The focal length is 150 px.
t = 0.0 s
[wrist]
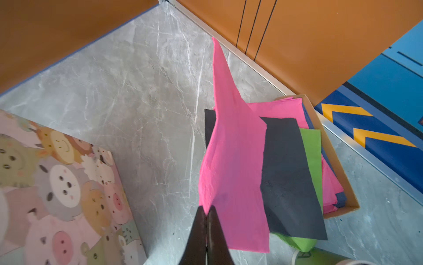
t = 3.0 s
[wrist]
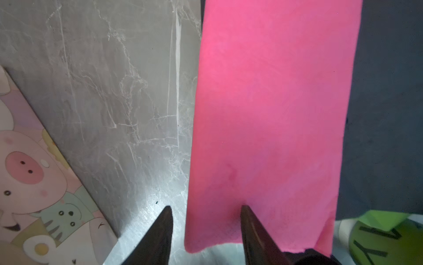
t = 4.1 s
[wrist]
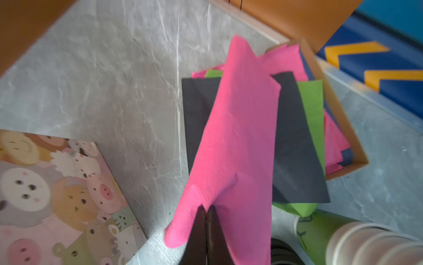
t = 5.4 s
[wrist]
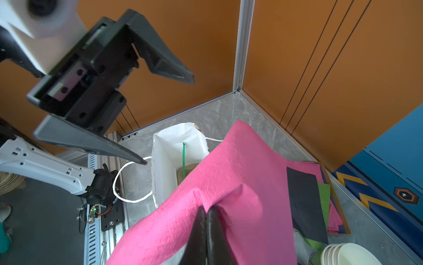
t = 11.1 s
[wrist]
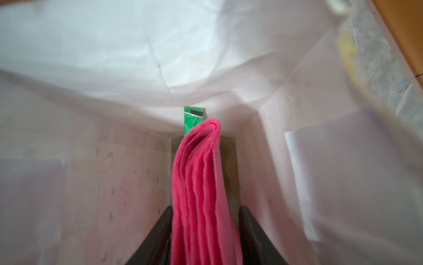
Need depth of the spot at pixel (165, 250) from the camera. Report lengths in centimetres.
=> around 7.1 cm
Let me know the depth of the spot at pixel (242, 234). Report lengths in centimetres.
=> around 8.0 cm
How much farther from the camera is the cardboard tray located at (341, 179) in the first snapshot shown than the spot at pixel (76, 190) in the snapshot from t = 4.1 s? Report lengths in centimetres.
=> 5.8 cm
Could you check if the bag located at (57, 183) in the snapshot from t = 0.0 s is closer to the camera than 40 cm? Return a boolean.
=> true
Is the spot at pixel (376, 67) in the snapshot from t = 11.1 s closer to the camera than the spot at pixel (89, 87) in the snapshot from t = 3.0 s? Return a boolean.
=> false
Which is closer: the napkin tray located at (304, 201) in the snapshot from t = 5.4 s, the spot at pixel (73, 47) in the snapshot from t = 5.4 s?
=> the spot at pixel (73, 47) in the snapshot from t = 5.4 s
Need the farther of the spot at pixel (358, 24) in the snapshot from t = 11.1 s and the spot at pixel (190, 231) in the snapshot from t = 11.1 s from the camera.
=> the spot at pixel (358, 24) in the snapshot from t = 11.1 s
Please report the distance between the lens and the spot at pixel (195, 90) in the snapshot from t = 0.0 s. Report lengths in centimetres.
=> around 38.2 cm
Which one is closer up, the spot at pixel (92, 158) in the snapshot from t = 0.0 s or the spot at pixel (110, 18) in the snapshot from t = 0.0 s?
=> the spot at pixel (92, 158) in the snapshot from t = 0.0 s
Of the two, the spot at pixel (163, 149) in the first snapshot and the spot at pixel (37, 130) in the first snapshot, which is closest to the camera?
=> the spot at pixel (37, 130) in the first snapshot
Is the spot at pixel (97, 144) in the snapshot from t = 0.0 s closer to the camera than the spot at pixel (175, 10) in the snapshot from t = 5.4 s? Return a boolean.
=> true
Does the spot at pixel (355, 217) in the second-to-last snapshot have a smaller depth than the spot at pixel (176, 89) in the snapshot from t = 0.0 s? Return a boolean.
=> false
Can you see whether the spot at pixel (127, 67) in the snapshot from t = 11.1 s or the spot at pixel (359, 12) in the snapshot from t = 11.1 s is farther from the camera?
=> the spot at pixel (359, 12) in the snapshot from t = 11.1 s
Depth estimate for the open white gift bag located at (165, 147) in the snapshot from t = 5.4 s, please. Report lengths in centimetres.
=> around 43.6 cm
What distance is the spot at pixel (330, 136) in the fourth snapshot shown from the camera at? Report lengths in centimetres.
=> around 54.0 cm
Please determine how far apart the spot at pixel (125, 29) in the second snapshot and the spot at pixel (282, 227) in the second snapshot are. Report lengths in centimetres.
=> around 21.7 cm
